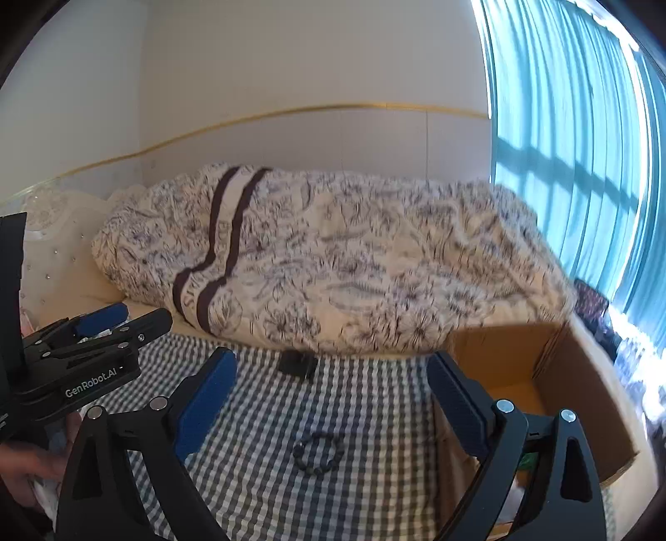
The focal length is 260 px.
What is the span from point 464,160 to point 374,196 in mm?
647

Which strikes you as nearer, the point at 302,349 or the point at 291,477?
the point at 291,477

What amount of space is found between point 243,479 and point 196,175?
944mm

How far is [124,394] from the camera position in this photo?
37.6 cm

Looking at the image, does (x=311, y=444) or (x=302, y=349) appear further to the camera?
(x=302, y=349)

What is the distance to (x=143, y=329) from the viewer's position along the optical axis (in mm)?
134

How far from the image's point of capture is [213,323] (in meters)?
0.527

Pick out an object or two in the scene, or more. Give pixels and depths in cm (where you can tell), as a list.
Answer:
- open cardboard box (553,375)
- bracelet (319,454)
- black box (298,365): 45.8 cm

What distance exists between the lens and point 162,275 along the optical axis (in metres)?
0.567

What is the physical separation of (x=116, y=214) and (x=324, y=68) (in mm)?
1093

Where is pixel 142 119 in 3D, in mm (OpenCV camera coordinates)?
(-1252, -1059, 1095)

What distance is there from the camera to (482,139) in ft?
3.043

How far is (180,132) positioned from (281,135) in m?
0.661

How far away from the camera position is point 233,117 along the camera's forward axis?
3.501 ft

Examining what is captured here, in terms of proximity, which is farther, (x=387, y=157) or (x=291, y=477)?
(x=387, y=157)

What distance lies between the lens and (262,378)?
458mm

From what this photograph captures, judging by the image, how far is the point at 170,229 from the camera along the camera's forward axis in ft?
2.497

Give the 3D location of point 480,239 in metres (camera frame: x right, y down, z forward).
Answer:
(0.359, -0.098, 0.545)
